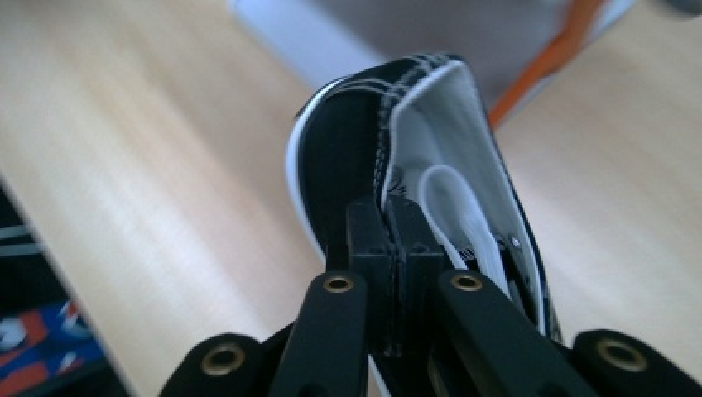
[request] what depth is pixel (351,308) at
Use inches.
[reply] 2.5
[request] Which is closer to where the photo was taken from, pixel (322,55) or pixel (593,303)?
[reply] pixel (593,303)
[request] What's the z-distance of pixel (275,81) from the camera? Use inches.
[reply] 11.3
[request] does pixel (240,181) sit further than 4.7 inches away from the lens
[reply] Yes
[request] How far into the scene is pixel (308,62), counting from the camera? Use inches.
[reply] 11.2
[request] Estimate the distance between the camera and pixel (303,285). Use inches.
[reply] 9.3
